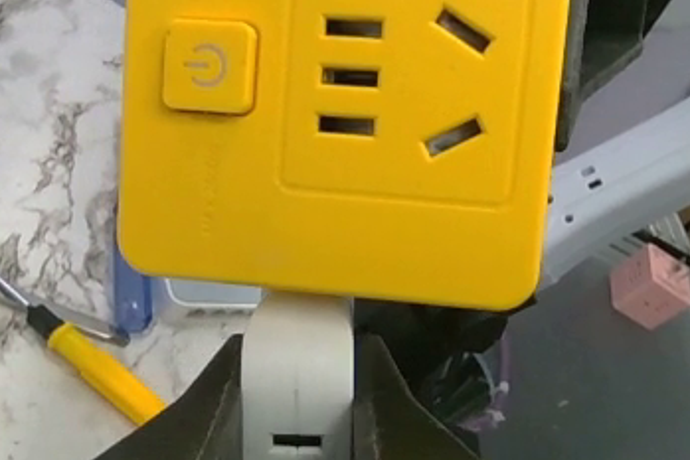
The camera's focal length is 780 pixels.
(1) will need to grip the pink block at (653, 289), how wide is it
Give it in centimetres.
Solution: That'd be about 9.0 centimetres.
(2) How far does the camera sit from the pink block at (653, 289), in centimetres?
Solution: Close to 82.3 centimetres.
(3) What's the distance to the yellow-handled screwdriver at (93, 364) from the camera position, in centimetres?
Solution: That's 44.2 centimetres.
